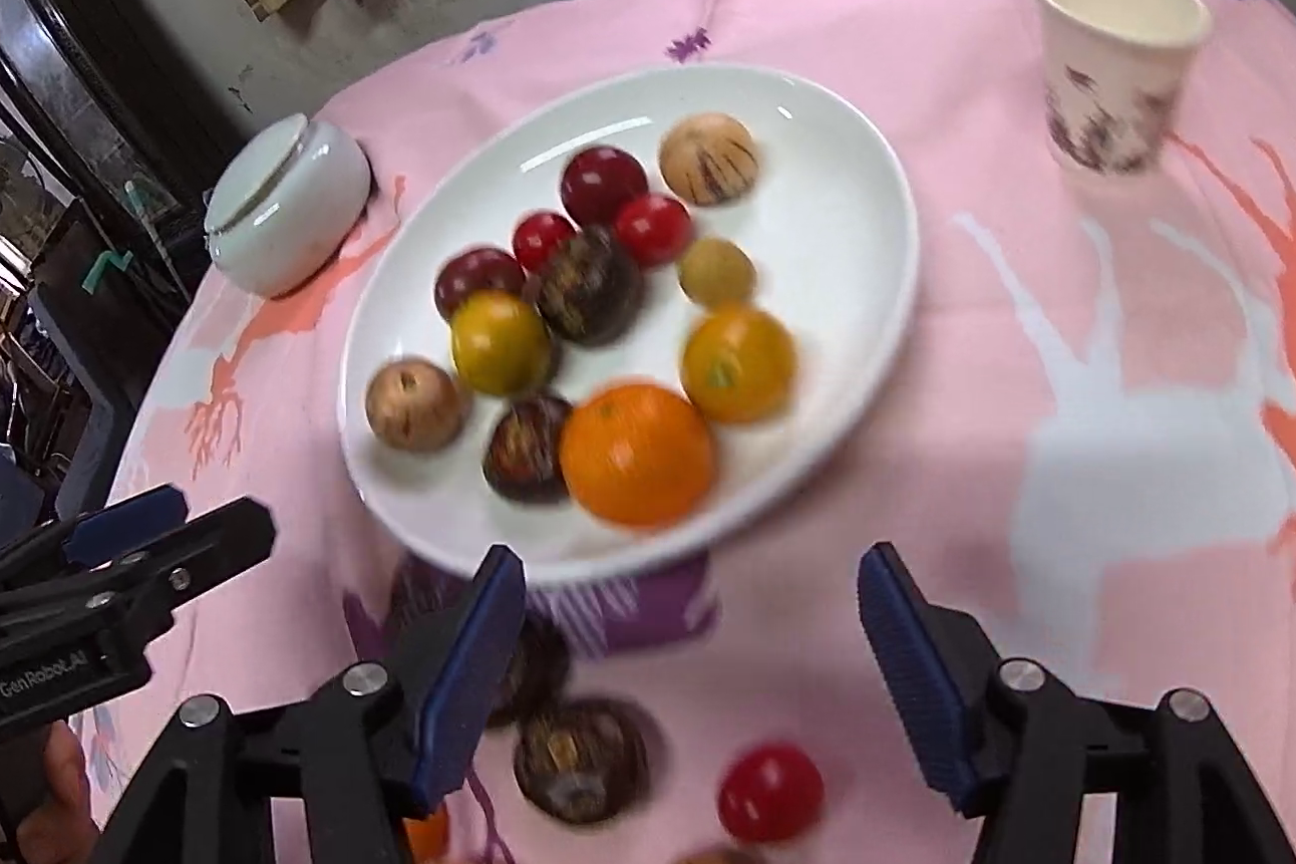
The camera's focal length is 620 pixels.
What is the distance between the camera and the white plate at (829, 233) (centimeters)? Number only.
23.5
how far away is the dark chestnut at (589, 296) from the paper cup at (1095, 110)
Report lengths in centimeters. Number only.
21.0
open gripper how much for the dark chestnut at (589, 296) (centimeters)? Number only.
4.1
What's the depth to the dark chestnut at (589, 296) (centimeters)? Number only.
22.9
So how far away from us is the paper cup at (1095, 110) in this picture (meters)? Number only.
0.179
